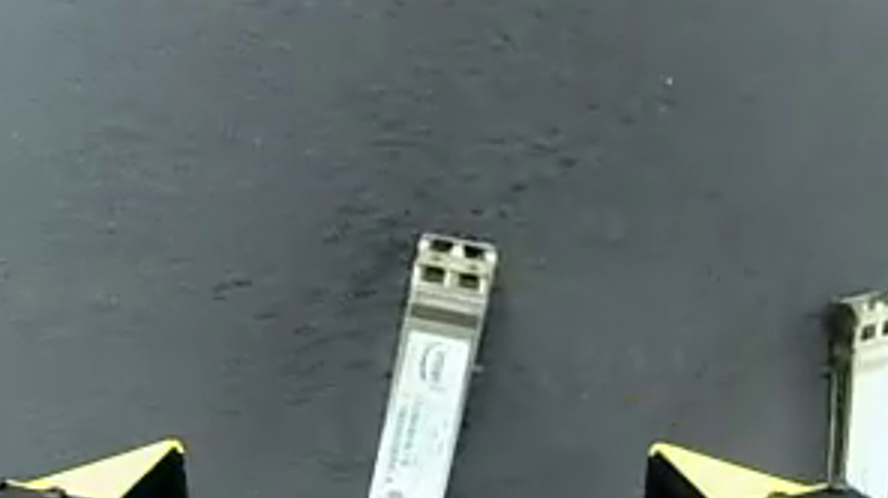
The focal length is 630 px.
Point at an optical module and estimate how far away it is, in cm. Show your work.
Location: (436, 385)
Edge pixels: (392, 377), (466, 392)
Span in the image = √((466 − 392)² + (392 − 377)²) = 76 px
Actual span ≈ 1.4 cm
Distance = focal length × actual span ÷ span in the image = 630 × 1.4 ÷ 76 = 11.6 cm
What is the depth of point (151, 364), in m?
0.12
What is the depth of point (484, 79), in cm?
11.9
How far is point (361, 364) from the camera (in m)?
0.12
